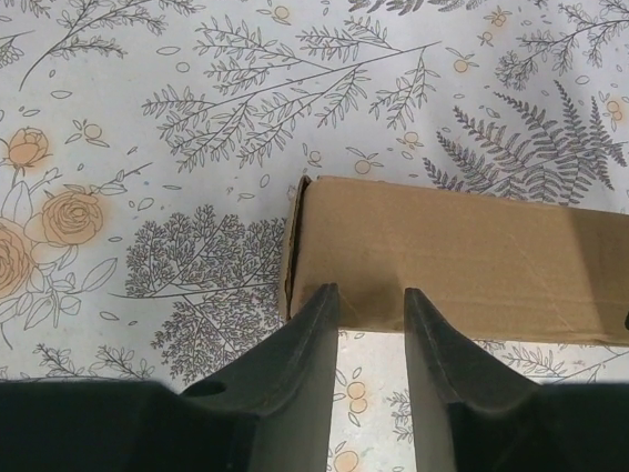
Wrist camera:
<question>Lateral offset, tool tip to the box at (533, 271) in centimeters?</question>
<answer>5.8 centimetres right.</answer>
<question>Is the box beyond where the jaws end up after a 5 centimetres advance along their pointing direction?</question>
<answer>No.</answer>
